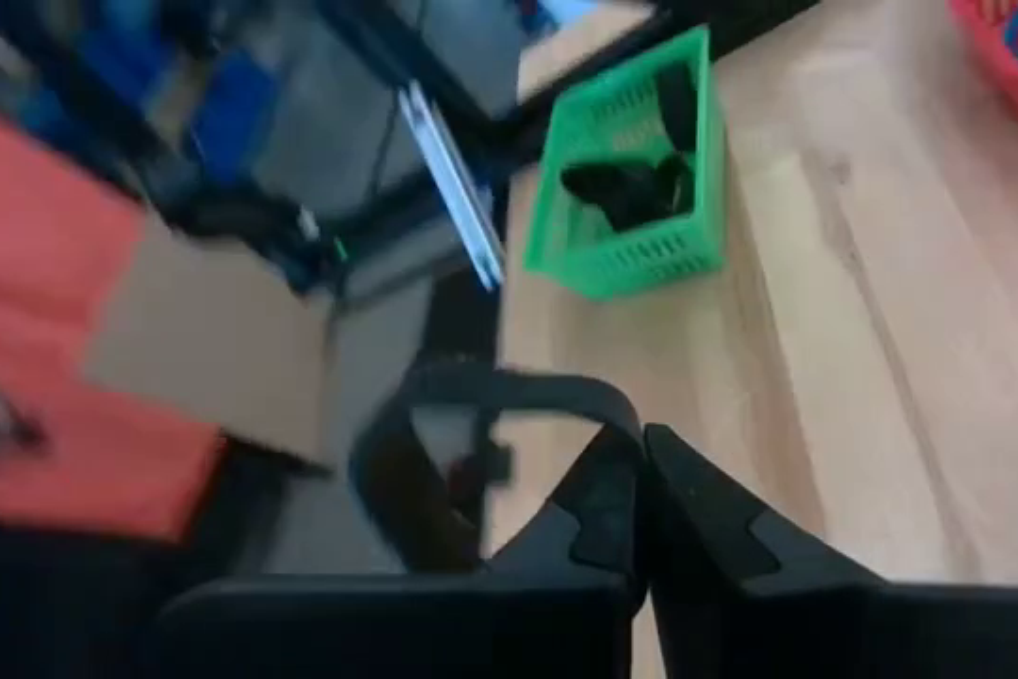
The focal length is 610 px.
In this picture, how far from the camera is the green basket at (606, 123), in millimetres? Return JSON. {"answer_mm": 428}
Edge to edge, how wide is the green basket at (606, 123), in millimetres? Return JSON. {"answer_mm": 118}
